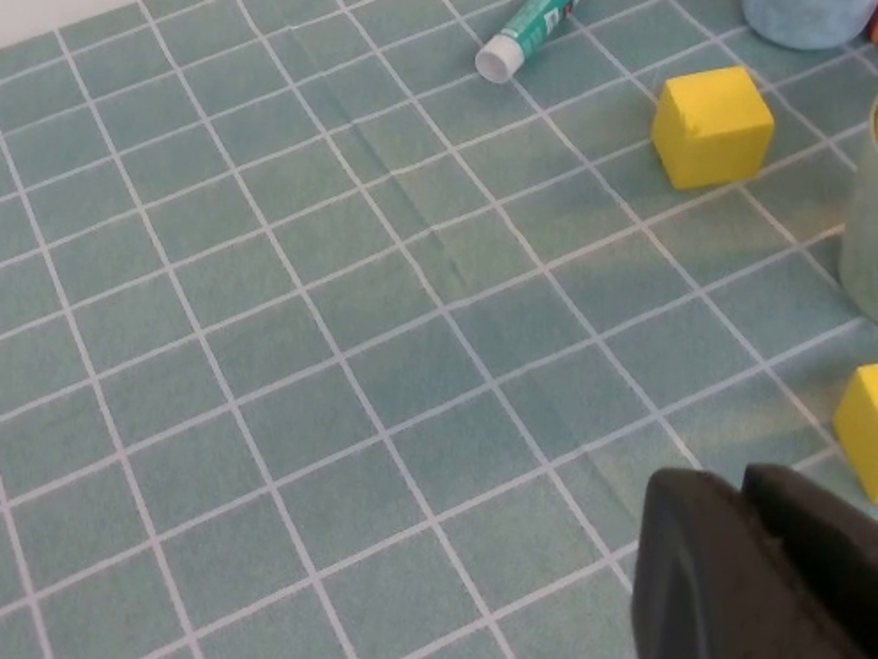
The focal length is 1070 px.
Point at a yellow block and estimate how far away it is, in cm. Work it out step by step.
Location: (714, 126)
Opposite edges: (652, 138), (770, 117)
Span in pixels = √((770 - 652)² + (138 - 117)²) = 120 px
True span ≈ 5.1 cm
Distance from the camera = focal length × true span / span in pixels = 1070 × 5.1 / 120 = 45.5 cm
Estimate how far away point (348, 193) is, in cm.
49.3
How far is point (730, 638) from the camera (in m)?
0.082
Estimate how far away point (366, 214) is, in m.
0.484
